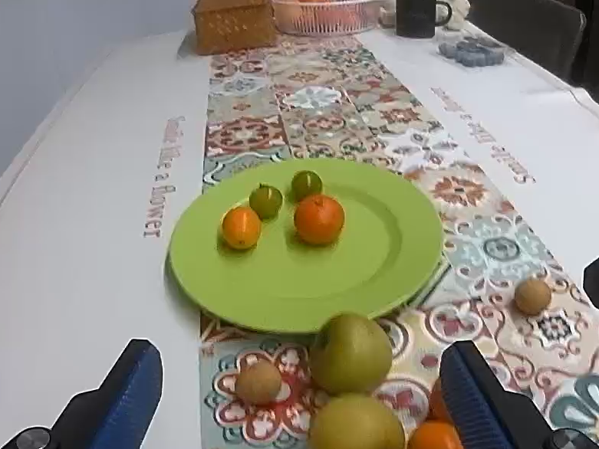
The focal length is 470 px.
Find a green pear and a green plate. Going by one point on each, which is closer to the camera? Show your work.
Green pear: pixel (351, 352), depth ≈ 25.2 cm
Green plate: pixel (383, 271), depth ≈ 34.7 cm
Compare the depths: 25.2 < 34.7
Answer: green pear
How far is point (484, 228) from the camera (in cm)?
39.5
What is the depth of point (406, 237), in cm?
37.3
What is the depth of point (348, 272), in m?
0.358
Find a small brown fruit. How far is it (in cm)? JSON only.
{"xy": [258, 381], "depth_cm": 26.5}
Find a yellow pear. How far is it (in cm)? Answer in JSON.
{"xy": [355, 437], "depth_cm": 20.9}
